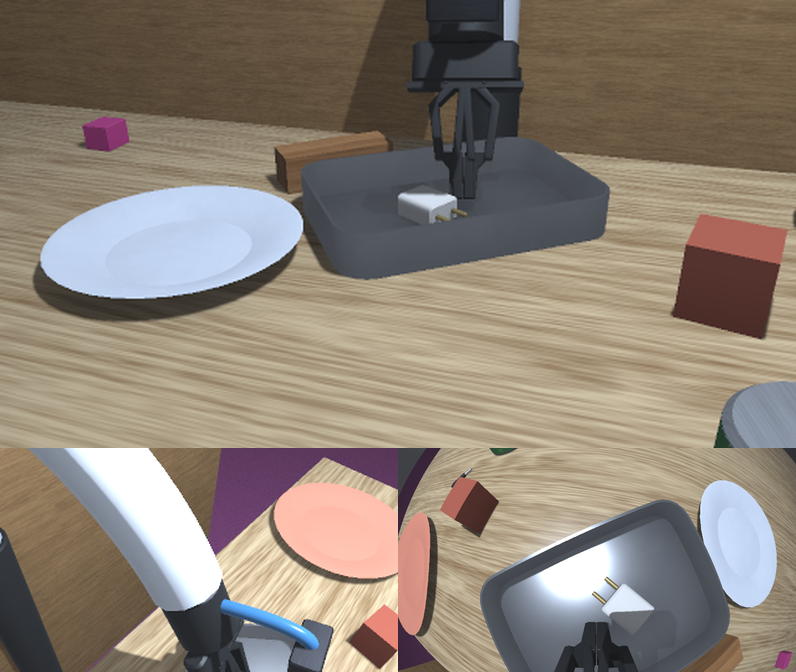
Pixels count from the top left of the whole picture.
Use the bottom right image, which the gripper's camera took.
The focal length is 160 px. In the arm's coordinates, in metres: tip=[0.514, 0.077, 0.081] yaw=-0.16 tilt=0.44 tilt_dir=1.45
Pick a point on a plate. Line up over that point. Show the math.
Plate: pixel (738, 542)
Where the gripper would land: (596, 628)
Gap right in the image ≈ 0.215 m
Gap up in the image ≈ 0.098 m
Image right, in the arm's axes = (cos(yaw), sin(yaw)) = (cos(-0.16), sin(-0.16)) = (0.987, -0.159)
Image up, in the arm's axes = (-sin(yaw), cos(yaw)) = (0.159, 0.987)
Move = gap right × image right + gap up × image up = 0.215 × (0.987, -0.159) + 0.098 × (0.159, 0.987) = (0.228, 0.063) m
Target = tip + move = (0.514, 0.077) + (0.228, 0.063) = (0.742, 0.140) m
Distance to move = √(0.228² + 0.063²) = 0.237 m
Lined up before moving (within 0.02 m)? 0.237 ≥ 0.02, so no
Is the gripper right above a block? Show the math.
Block: pixel (469, 504)
Where the gripper would land: (596, 628)
Gap right in the image ≈ -0.157 m
Gap up in the image ≈ 0.138 m
Image right, in the arm's axes = (cos(yaw), sin(yaw)) = (cos(-0.16), sin(-0.16)) = (0.987, -0.159)
Image up, in the arm's axes = (-sin(yaw), cos(yaw)) = (0.159, 0.987)
Move = gap right × image right + gap up × image up = -0.157 × (0.987, -0.159) + 0.138 × (0.159, 0.987) = (-0.133, 0.161) m
Target = tip + move = (0.514, 0.077) + (-0.133, 0.161) = (0.381, 0.238) m
Distance to move = √((-0.133)² + 0.161²) = 0.209 m
Lined up (within 0.02 m)? 0.209 ≥ 0.02, so no
